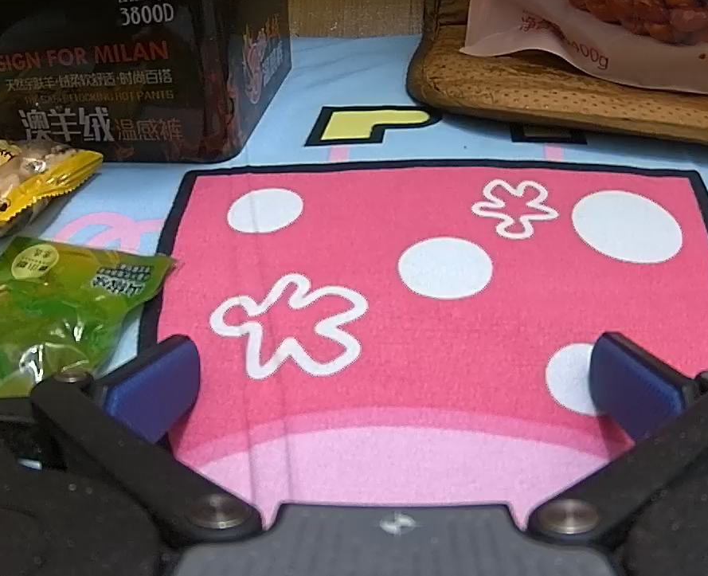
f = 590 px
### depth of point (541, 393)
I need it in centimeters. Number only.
15.1

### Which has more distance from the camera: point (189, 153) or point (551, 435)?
point (189, 153)

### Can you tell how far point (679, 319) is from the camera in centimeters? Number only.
16.4

